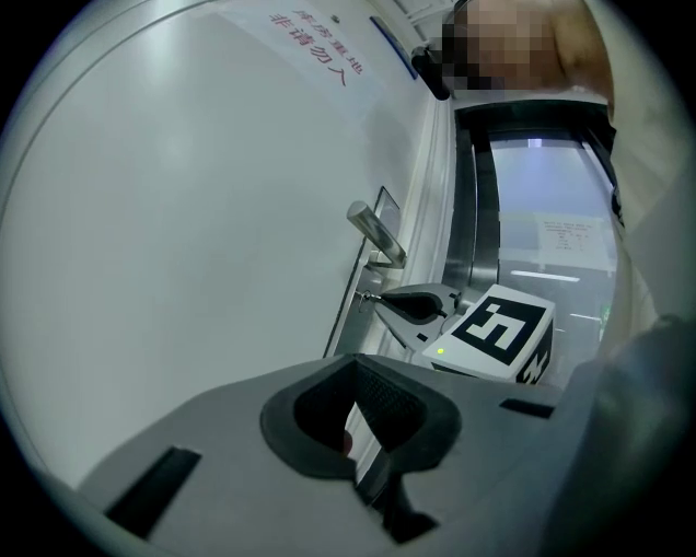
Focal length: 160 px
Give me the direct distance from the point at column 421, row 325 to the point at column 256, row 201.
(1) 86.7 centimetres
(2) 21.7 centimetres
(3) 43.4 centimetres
2
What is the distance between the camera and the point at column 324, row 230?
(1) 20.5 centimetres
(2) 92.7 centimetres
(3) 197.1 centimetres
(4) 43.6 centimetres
1
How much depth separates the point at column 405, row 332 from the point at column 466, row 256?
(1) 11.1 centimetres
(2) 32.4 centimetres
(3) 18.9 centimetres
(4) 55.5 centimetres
2
